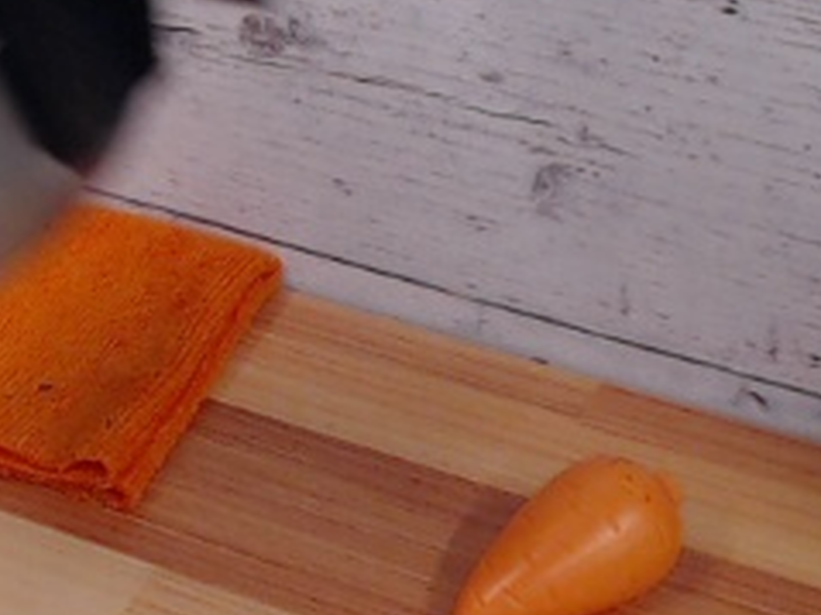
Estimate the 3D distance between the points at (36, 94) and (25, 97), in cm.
0.3
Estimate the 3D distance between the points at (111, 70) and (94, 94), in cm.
1.2
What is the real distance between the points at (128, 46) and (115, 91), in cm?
0.8
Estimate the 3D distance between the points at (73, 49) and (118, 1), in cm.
2.2
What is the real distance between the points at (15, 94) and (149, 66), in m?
0.03
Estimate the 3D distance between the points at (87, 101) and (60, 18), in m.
0.02
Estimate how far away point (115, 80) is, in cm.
37.5
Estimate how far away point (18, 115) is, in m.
0.38
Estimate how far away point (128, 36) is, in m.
0.37
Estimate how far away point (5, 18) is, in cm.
37.1
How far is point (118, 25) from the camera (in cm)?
37.0
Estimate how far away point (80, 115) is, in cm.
36.9
